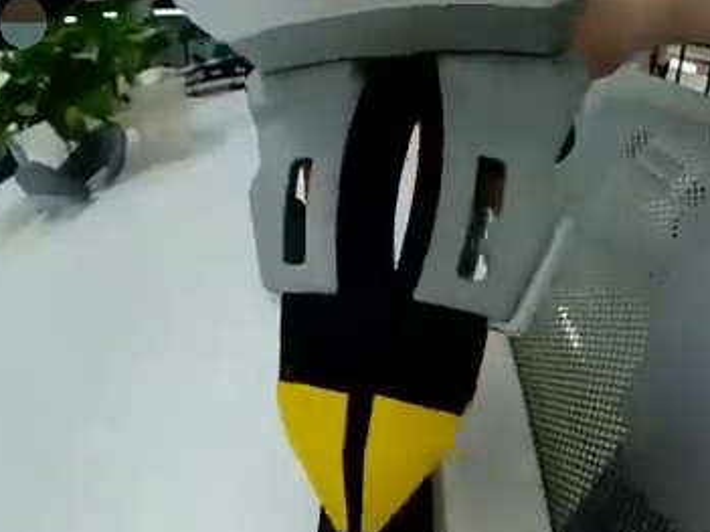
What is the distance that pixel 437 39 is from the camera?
8.3 centimetres

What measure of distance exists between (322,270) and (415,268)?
2.3cm

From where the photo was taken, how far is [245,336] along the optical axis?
0.219m

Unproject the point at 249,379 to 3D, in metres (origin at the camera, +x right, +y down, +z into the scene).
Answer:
(-0.050, 0.051, 0.191)

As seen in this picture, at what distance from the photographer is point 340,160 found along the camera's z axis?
0.103 metres

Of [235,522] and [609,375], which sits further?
[609,375]

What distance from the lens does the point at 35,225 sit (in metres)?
0.448

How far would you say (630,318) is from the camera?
0.540 ft

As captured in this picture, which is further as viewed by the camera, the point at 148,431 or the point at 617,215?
the point at 617,215

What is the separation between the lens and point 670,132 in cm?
16.9

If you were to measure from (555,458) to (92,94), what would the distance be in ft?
2.168

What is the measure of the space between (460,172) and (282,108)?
0.049 m

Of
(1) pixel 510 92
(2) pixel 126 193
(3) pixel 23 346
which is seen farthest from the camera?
(2) pixel 126 193

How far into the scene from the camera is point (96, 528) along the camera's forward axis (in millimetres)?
122

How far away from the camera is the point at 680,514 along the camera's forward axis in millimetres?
101

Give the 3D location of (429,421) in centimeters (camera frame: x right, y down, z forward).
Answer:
(1.8, 3.8, 9.8)

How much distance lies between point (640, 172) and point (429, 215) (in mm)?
159

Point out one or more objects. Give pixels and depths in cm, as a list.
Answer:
- white counter (15,474): 14.2 cm
